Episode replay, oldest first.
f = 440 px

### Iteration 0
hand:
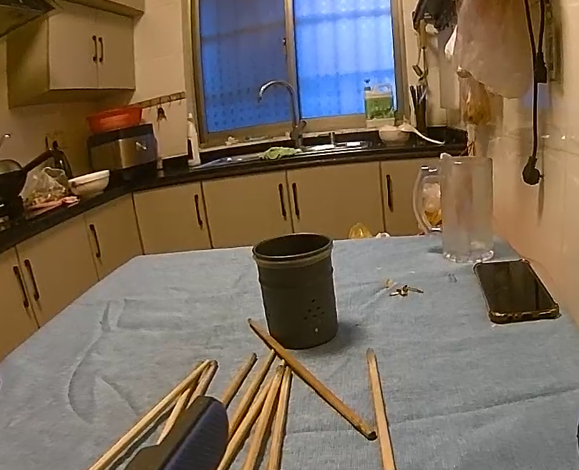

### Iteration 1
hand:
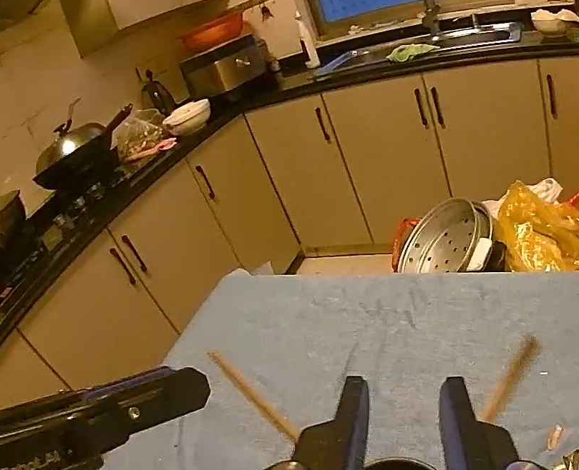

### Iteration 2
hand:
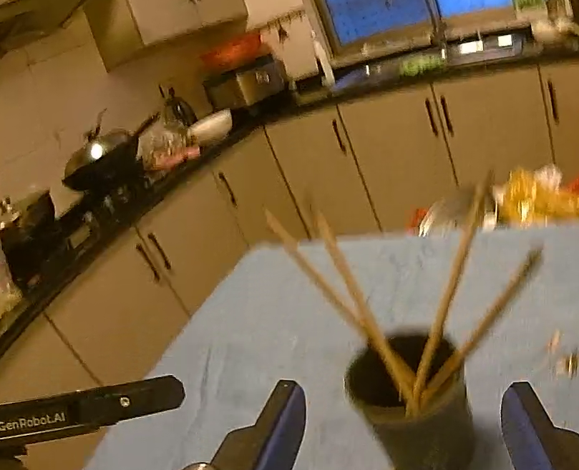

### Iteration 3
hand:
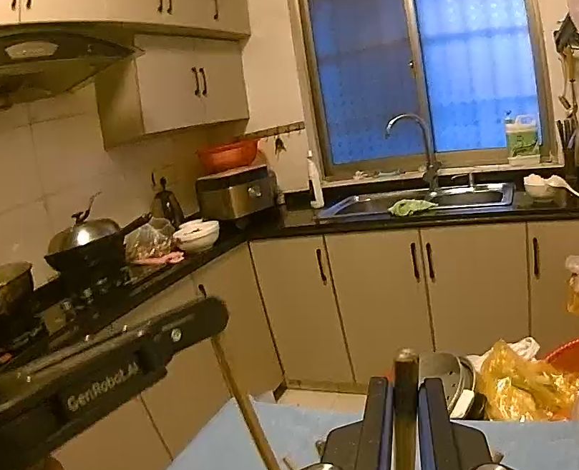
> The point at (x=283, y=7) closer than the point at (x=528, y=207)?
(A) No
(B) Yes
A
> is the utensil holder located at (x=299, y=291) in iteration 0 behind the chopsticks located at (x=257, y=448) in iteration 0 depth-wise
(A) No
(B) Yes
B
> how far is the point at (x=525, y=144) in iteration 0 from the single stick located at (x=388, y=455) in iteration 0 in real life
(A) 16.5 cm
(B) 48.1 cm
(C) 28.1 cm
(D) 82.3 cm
D
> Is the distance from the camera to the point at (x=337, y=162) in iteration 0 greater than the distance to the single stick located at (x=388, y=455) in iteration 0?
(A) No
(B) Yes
B
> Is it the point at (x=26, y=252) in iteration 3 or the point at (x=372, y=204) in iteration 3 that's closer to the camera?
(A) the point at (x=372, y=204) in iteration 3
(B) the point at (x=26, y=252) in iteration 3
B
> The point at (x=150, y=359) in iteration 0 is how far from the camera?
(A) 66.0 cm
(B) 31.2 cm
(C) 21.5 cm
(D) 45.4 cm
D
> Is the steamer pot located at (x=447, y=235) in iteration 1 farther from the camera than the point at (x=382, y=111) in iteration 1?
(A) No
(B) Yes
A
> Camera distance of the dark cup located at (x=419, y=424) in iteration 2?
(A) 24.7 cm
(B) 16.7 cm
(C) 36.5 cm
A
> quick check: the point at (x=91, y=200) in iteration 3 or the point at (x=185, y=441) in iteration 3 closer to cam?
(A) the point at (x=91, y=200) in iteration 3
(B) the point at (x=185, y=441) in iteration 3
B
